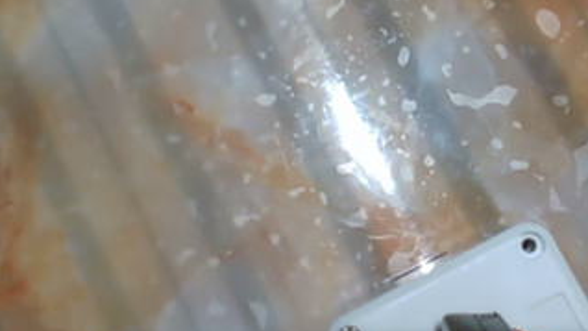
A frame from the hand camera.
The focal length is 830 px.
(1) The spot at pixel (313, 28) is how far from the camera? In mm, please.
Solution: 317 millimeters
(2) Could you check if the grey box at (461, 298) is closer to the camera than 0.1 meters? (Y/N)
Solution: N
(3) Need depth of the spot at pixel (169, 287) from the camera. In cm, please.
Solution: 31.0 centimeters
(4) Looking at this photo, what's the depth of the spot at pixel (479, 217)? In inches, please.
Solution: 12.0 inches
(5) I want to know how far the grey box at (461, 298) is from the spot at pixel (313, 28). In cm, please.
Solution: 12.8 centimeters
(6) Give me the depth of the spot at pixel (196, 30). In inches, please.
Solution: 12.6 inches
